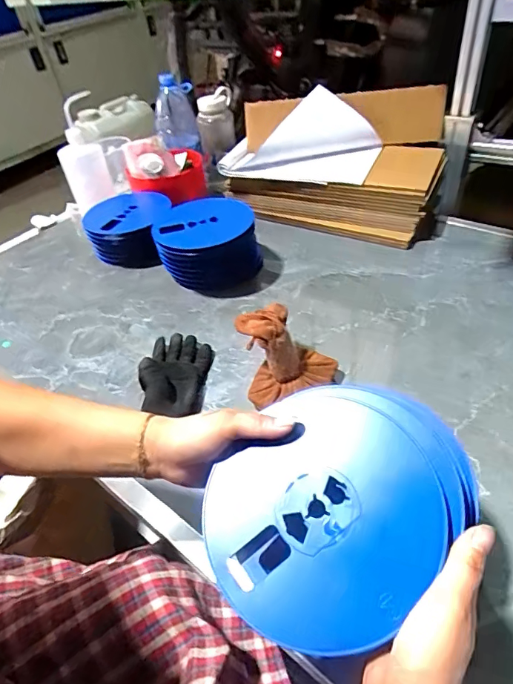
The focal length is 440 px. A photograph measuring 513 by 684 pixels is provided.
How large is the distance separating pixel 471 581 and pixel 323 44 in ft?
5.122

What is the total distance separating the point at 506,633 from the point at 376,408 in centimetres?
23.1

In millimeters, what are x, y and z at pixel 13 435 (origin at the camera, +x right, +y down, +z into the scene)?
(-203, 78, 368)

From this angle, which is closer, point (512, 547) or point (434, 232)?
point (512, 547)

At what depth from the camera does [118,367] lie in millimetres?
660

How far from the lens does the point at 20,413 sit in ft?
1.216

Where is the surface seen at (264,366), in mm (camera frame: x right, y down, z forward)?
(11, 34, 600)

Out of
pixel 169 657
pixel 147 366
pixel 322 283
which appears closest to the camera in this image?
pixel 169 657

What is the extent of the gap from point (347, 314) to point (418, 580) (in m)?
0.454

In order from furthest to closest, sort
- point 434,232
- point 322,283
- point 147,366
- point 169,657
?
point 434,232
point 322,283
point 147,366
point 169,657

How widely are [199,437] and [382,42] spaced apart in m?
1.475

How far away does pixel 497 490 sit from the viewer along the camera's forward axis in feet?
1.524

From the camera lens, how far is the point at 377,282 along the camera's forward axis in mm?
742

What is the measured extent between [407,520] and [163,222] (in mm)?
657

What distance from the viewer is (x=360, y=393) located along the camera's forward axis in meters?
0.360

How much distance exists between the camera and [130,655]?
40.4 cm

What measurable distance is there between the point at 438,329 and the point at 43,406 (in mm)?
542

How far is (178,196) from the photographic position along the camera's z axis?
3.037 feet

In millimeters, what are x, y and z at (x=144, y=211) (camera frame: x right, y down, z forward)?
(-221, -257, 864)

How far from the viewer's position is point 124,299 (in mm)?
791

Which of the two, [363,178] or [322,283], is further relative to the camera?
[363,178]

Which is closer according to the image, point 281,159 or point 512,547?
point 512,547

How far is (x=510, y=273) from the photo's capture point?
0.740 metres
